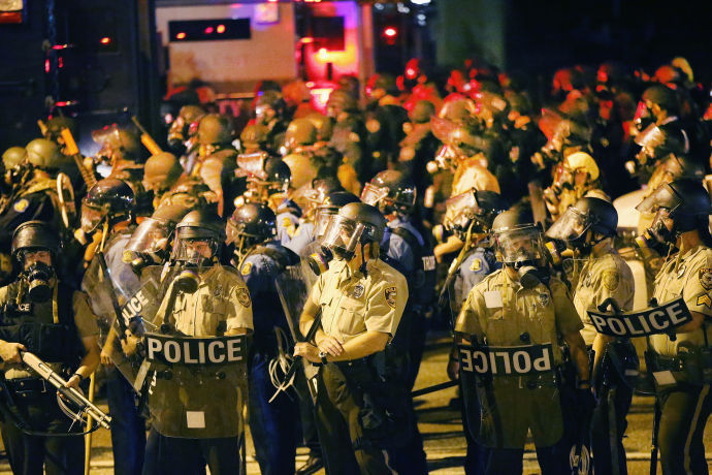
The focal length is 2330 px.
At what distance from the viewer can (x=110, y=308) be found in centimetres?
1376

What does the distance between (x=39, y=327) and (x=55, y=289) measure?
27cm

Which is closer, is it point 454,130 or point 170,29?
point 454,130

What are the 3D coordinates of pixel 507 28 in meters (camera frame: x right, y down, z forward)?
(3.70, -5.12, 57.03)

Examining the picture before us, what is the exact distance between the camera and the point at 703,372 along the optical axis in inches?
495

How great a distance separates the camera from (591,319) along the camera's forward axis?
1280 cm

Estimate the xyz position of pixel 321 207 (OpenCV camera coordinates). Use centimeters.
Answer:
(-25, -22, 1653)

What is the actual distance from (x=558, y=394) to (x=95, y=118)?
16.7m

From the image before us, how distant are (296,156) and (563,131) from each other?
261 cm

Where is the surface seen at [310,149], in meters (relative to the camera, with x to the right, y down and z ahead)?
(-0.46, -0.89, 23.53)

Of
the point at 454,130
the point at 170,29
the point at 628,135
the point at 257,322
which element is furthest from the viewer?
the point at 170,29

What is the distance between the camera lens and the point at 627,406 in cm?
1353

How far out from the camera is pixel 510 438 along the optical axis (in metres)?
12.4

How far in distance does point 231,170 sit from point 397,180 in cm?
450

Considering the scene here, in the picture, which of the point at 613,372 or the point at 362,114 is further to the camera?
the point at 362,114

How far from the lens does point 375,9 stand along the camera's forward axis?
156 feet

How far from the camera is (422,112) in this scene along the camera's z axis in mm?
28422

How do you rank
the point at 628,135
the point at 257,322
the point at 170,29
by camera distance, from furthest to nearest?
the point at 170,29 → the point at 628,135 → the point at 257,322

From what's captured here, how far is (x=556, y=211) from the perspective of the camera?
21750 millimetres

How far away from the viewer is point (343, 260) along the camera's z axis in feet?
42.5

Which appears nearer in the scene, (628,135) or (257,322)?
(257,322)

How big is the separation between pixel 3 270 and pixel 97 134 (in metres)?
7.10

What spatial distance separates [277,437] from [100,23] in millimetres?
14606
